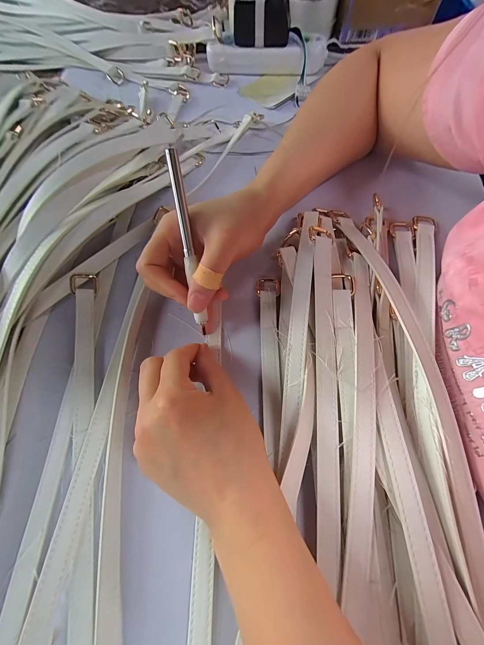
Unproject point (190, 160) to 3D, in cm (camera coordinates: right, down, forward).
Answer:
(-6.3, -20.0, 31.8)

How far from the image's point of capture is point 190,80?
0.39m

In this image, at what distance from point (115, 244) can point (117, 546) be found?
25.7 cm

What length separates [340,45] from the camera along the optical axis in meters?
0.42

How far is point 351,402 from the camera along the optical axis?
0.19m

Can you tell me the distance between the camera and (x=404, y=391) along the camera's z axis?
0.690 feet

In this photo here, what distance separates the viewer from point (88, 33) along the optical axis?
434 mm

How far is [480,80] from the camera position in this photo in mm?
174

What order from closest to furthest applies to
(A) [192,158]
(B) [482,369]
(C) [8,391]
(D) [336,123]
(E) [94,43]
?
(B) [482,369] < (C) [8,391] < (D) [336,123] < (A) [192,158] < (E) [94,43]

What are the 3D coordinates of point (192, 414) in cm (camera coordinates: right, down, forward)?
(-2.9, 5.3, 14.9)

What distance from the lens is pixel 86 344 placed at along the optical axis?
0.767 feet

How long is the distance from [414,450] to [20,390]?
12.63 inches

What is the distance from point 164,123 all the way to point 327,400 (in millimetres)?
397

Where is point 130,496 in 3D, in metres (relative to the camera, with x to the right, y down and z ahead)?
(-0.087, 0.137, 0.203)

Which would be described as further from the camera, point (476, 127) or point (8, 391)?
point (8, 391)

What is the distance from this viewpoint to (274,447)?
0.20 metres

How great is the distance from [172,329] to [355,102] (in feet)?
0.95

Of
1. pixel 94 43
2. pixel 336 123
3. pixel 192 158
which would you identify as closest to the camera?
pixel 336 123

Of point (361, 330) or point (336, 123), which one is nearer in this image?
point (361, 330)

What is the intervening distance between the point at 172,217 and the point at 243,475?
0.19 meters

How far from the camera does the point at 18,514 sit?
19.2 centimetres

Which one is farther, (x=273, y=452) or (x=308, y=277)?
(x=308, y=277)

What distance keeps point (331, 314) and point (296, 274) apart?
0.05 metres
